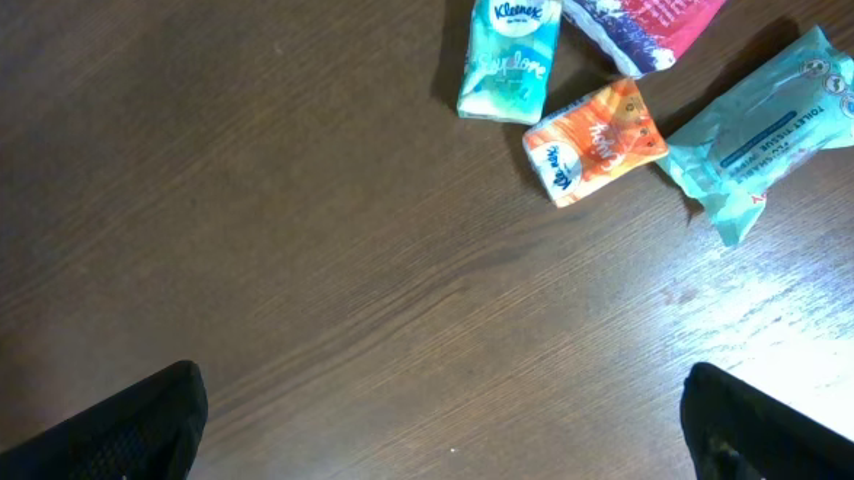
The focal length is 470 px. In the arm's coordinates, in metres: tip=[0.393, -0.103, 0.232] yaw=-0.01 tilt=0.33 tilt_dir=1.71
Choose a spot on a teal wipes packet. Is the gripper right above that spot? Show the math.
Teal wipes packet: at (805, 108)
Going straight down, the gripper lands at: (455, 230)
Gap right in the image: about 0.201 m
Gap up in the image: about 0.080 m
Image right, in the arm's axes = (cos(yaw), sin(yaw)) = (cos(-0.01), sin(-0.01)) = (1.000, -0.010)
Image up, in the arm's axes = (-sin(yaw), cos(yaw)) = (0.010, 1.000)
Move = gap right * image right + gap up * image up = 0.201 * (1.000, -0.010) + 0.080 * (0.010, 1.000) = (0.202, 0.078) m
Target = tip + move = (0.393, -0.103) + (0.202, 0.078) = (0.595, -0.025) m
Distance to move = sqrt(0.202^2 + 0.078^2) = 0.217 m
Lined up (within 0.02 m)? 0.217 >= 0.02, so no
